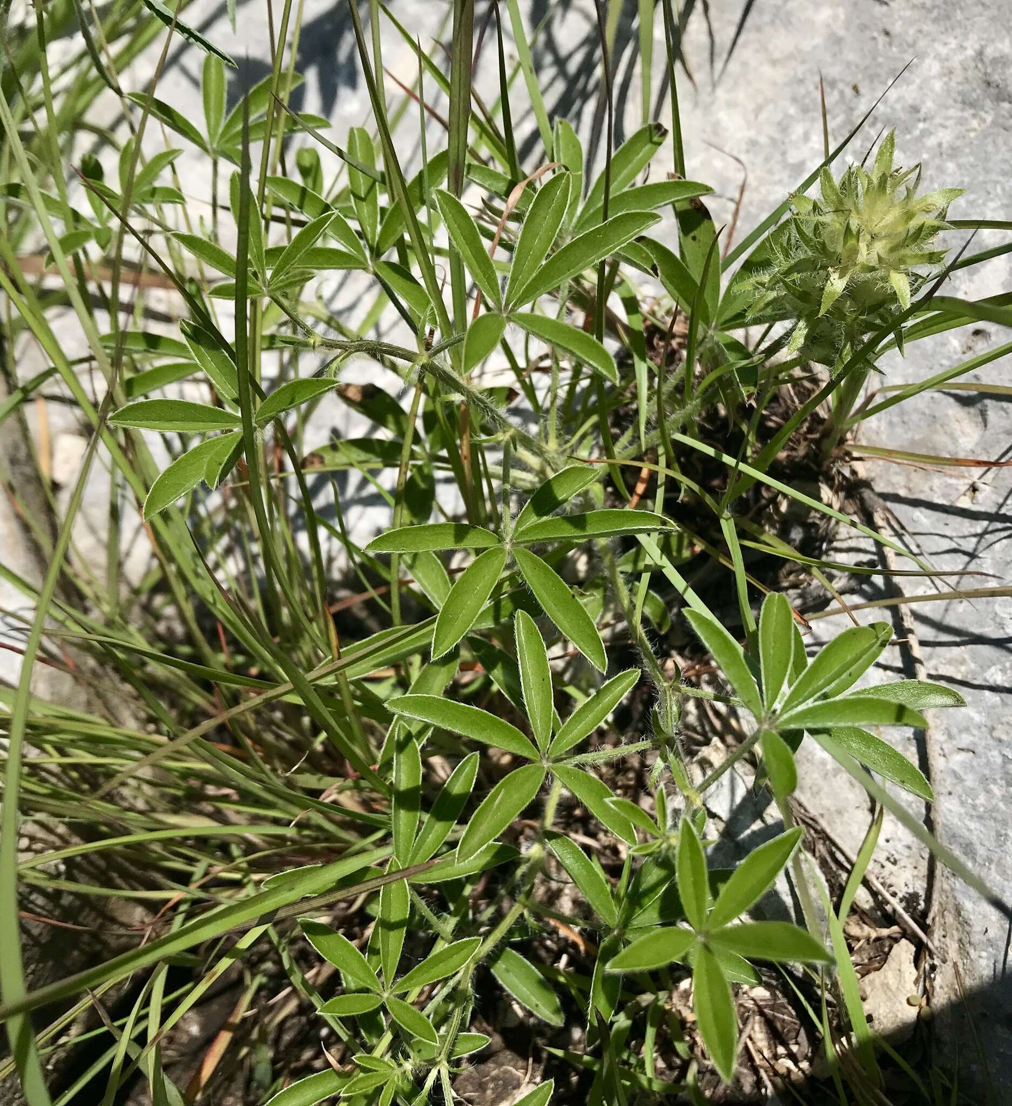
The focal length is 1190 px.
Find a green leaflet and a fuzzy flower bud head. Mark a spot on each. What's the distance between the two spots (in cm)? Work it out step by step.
Green leaflet: pixel (589, 526), depth ≈ 27.6 cm
Fuzzy flower bud head: pixel (851, 256), depth ≈ 25.3 cm
Difference in the image plane ≈ 7.9 cm
Depth difference = 27.6 − 25.3 = 2.3 cm
Distance = √(difference in the image plane² + depth difference²) = √(7.9² + 2.3²) = 8.2 cm
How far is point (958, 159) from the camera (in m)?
0.35
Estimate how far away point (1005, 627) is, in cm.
31.8
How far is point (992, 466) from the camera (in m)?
0.33
